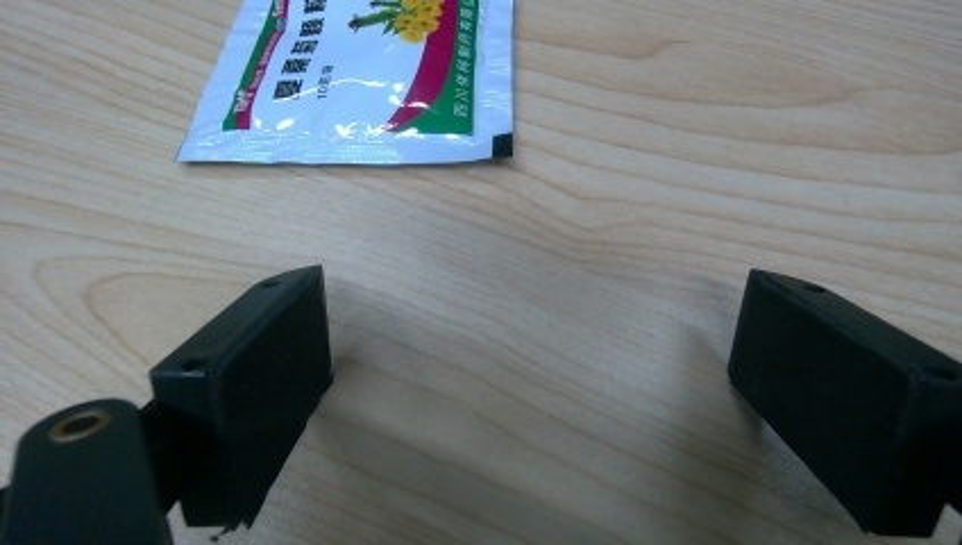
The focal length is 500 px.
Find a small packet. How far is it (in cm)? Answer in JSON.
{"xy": [355, 80], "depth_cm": 13.1}
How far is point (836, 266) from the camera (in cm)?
11.5
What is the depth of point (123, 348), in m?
0.107
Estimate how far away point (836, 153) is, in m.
0.129
